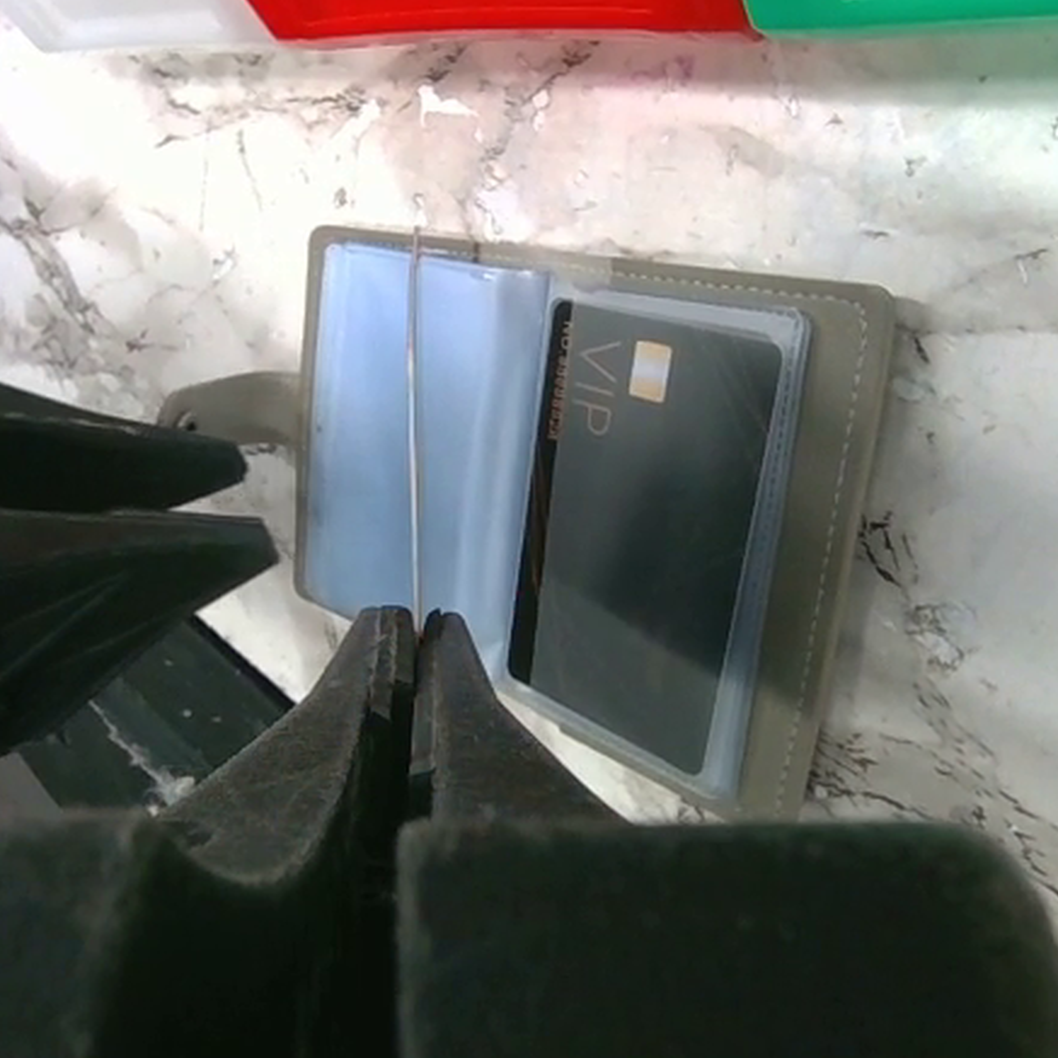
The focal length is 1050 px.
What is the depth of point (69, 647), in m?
0.246
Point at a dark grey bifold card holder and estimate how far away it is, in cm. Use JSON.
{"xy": [647, 395], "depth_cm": 20.3}
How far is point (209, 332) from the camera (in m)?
0.326
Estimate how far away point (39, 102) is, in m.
0.385
